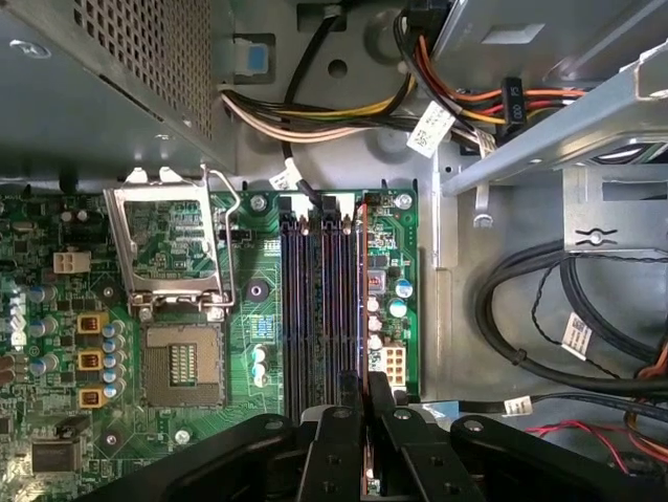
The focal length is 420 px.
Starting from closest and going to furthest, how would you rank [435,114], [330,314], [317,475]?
[317,475]
[435,114]
[330,314]

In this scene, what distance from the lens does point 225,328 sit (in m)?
0.207

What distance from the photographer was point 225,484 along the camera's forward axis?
0.300ft

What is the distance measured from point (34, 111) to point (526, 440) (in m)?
0.154

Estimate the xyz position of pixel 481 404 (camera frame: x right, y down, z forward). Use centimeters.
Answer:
(7.5, 7.8, 20.9)

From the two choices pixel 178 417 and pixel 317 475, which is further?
pixel 178 417

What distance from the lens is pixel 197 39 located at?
0.160 m

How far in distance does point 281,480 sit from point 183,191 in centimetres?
12.8

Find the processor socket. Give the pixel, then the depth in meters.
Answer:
(182,363), 0.206 meters

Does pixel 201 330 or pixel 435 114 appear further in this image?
pixel 201 330

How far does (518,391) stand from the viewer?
0.721 ft

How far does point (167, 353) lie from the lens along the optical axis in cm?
20.5

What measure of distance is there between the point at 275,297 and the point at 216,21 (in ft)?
0.428

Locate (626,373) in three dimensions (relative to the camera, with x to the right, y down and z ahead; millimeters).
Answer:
(153, 64, 213)

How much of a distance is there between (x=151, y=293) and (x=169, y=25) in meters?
0.122

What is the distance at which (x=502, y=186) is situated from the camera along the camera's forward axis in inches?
8.64

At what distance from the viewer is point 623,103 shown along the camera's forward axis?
0.245ft

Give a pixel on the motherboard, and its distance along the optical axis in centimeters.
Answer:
(62, 314), 20.8 centimeters

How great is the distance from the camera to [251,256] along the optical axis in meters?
0.207
